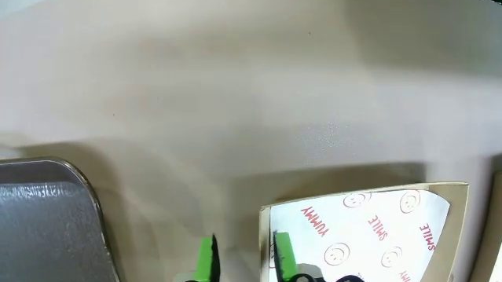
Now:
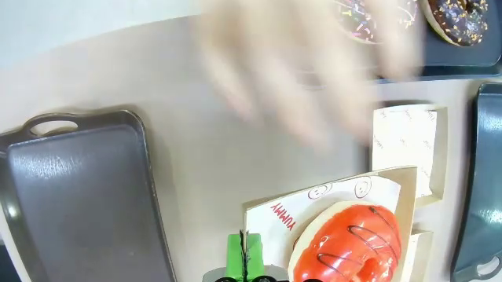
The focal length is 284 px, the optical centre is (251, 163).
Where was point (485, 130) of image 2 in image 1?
out of view
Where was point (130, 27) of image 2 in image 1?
out of view
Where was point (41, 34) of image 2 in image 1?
out of view
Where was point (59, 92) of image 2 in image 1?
out of view
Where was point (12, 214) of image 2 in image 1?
out of view
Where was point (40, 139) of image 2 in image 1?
out of view
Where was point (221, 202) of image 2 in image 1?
out of view
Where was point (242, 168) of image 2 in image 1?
hidden
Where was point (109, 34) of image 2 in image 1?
out of view
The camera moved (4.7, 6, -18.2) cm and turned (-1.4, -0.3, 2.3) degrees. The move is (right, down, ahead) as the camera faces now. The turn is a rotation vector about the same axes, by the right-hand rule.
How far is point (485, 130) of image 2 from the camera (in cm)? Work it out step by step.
In image 1: out of view, so can't triangulate
Depth by eye ≈ 36.7 cm
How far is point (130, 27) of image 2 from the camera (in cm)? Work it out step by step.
In image 1: out of view, so can't triangulate
Depth by eye ≈ 30.8 cm
